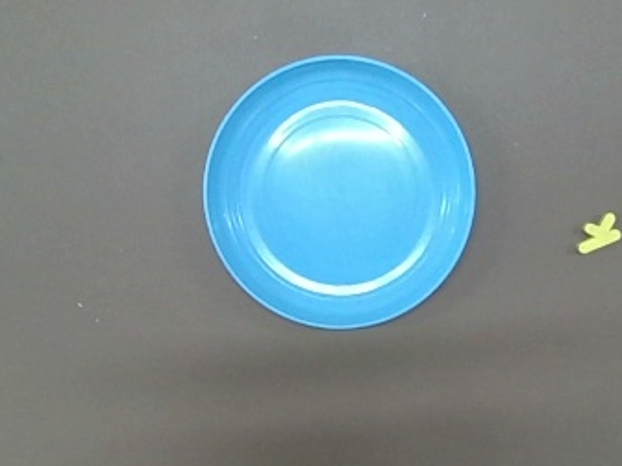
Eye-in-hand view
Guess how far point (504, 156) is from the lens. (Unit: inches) ~21.2 inches
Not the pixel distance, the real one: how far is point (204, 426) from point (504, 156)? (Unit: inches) ~12.4 inches
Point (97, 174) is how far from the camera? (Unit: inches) ~21.9 inches
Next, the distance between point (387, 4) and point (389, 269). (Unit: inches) ~7.7 inches
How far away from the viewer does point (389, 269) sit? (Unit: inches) ~21.3 inches
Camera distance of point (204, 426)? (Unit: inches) ~22.3 inches
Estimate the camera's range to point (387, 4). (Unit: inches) ~21.1 inches
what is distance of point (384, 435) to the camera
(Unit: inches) ~22.0 inches
